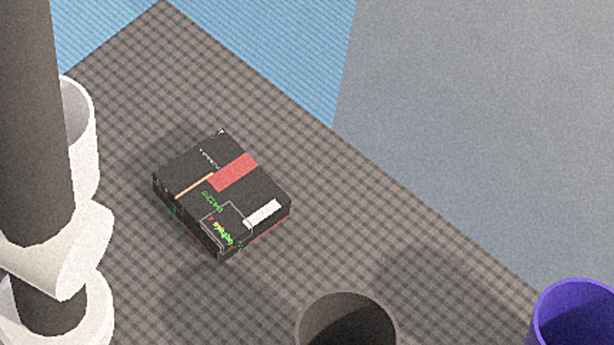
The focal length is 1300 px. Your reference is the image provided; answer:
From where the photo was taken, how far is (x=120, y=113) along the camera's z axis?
3.584 ft

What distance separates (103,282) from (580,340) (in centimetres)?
35.7

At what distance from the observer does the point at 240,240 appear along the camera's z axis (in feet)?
3.340

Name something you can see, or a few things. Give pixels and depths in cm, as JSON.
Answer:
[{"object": "cup", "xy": [577, 338], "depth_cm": 98.3}, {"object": "box", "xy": [222, 196], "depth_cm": 102.6}]

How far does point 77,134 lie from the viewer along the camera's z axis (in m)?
1.056

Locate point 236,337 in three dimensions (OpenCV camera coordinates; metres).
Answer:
(-0.054, 0.126, 0.994)

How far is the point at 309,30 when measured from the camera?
2.287 m

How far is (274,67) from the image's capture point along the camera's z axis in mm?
2238

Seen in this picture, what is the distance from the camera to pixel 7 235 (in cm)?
82.2

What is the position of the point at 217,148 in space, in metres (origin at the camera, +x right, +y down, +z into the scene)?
(-0.072, -0.019, 1.049)

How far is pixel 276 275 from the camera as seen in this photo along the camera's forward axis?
1025mm

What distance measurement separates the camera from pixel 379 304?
923 mm
